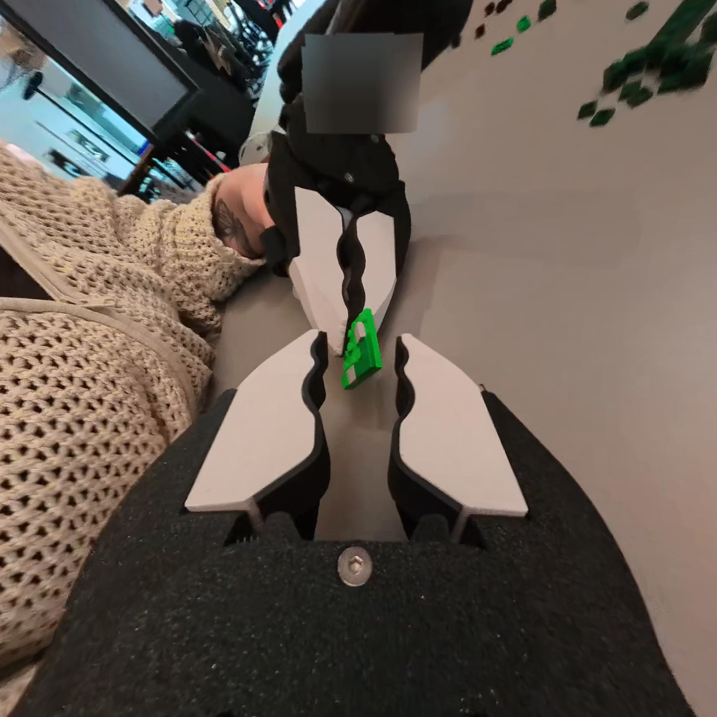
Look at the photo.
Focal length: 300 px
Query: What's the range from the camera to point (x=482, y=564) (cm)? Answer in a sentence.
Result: In this image, the depth of point (x=482, y=564) is roughly 5.0 cm.
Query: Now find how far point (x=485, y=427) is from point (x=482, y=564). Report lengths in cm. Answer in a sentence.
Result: From point (x=482, y=564) to point (x=485, y=427) it is 3.7 cm.
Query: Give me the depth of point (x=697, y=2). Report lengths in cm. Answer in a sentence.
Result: Point (x=697, y=2) is at a depth of 16.0 cm.
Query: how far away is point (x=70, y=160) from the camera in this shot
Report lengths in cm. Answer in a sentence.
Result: The distance between the camera and point (x=70, y=160) comes out to 414.4 cm.
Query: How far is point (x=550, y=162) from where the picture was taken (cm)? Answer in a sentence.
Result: Relative to the camera, point (x=550, y=162) sits at a depth of 17.7 cm.
